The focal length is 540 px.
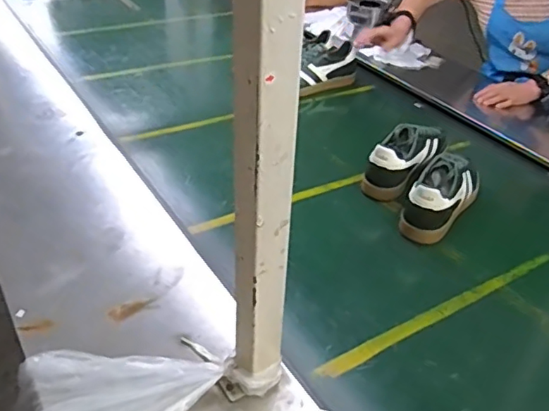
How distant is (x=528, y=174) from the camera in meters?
1.301

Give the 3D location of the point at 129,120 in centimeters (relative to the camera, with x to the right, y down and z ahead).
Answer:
(-35.9, -21.1, 136.6)

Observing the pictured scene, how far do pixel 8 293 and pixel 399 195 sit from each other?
0.710 meters

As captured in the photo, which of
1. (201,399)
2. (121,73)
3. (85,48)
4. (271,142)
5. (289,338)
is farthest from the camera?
(85,48)

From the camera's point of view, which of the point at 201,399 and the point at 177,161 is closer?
the point at 201,399

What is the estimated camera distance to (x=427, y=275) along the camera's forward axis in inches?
41.12

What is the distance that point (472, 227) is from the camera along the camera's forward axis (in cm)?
141.1

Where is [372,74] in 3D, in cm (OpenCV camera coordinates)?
(29.3, -39.1, 160.1)

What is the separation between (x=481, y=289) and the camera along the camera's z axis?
893 millimetres

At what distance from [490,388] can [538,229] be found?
2.269 feet

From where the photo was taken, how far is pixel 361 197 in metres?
1.096

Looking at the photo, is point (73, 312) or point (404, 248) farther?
point (404, 248)

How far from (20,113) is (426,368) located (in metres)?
1.034

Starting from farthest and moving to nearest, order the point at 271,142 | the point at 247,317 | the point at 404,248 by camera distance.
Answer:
the point at 404,248 → the point at 247,317 → the point at 271,142

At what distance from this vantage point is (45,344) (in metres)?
0.733

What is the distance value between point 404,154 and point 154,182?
509mm

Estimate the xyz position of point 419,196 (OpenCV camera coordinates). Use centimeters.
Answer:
(25.8, -1.6, 94.7)

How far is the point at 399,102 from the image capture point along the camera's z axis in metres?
1.525

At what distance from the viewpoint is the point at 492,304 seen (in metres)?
0.861

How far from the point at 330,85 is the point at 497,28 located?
0.515 m

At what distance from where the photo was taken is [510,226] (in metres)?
1.348

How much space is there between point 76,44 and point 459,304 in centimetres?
143.7

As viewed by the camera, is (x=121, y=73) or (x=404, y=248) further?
(x=121, y=73)
